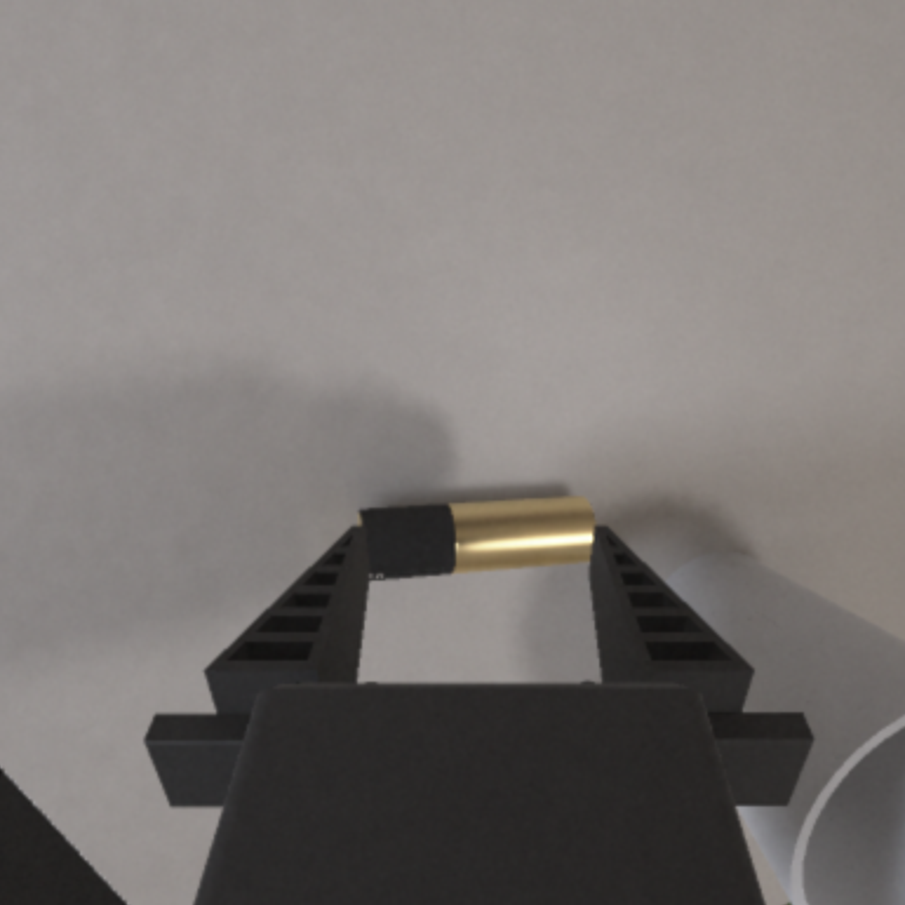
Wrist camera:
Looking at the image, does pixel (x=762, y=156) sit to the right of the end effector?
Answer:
yes
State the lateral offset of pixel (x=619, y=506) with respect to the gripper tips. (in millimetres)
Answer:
I'd say 47 millimetres to the right.
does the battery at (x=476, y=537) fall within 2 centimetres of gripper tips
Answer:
no
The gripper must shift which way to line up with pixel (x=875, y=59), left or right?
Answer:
Right.
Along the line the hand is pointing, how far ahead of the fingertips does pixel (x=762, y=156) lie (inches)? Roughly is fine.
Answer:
That'd be 4 inches.
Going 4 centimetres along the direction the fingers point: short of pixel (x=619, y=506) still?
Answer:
yes
